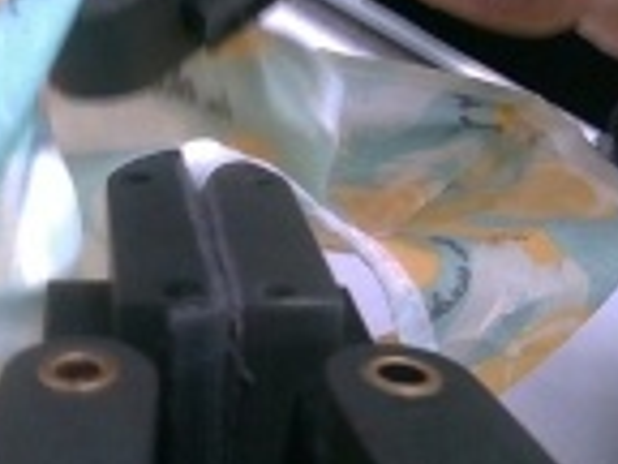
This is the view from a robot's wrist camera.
distant one of pixel (251,225), pixel (332,410):
Pixel (251,225)
depth of pixel (27,375):
77 millimeters
pixel (27,375) / pixel (212,315) distance:
18 millimeters
